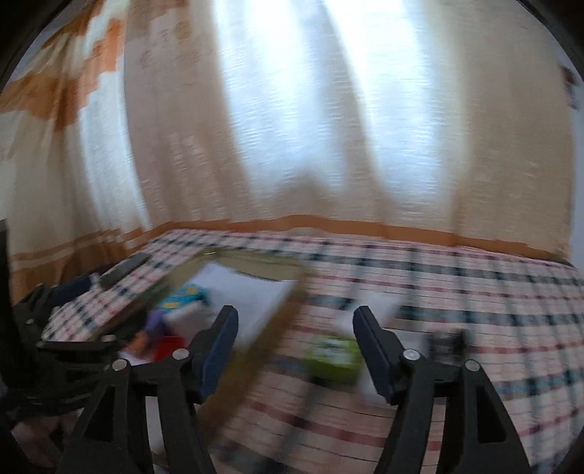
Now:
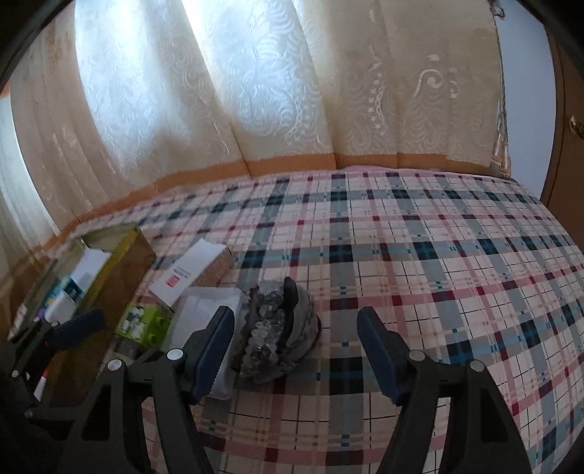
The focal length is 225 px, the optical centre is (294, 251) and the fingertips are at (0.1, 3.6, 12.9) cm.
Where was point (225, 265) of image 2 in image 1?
[394, 315]
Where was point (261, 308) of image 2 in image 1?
[437, 346]
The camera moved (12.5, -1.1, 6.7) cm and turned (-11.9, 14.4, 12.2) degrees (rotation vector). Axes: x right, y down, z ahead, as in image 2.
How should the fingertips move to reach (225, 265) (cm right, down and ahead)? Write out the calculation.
Match in image 1: (394, 315)
Lens distortion: too large to triangulate
Depth ≈ 20.0 cm
Right of the camera ≈ -6.4 cm
Down from the camera ≈ 1.4 cm
Offset = (right, down, depth) − fingertips = (-6.4, 1.4, 20.0) − (0.1, 3.6, 12.9) = (-6.5, -2.2, 7.1) cm
Is that point where the fingertips would close? no
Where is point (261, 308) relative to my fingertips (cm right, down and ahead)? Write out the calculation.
Match in image 1: (437, 346)
Lens distortion: too large to triangulate
Depth ≈ 14.0 cm
Right of the camera ≈ -2.2 cm
Down from the camera ≈ 3.7 cm
Offset = (right, down, depth) − fingertips = (-2.2, 3.7, 14.0) − (0.1, 3.6, 12.9) = (-2.3, 0.1, 1.1) cm
Is that point where the fingertips would close? maybe
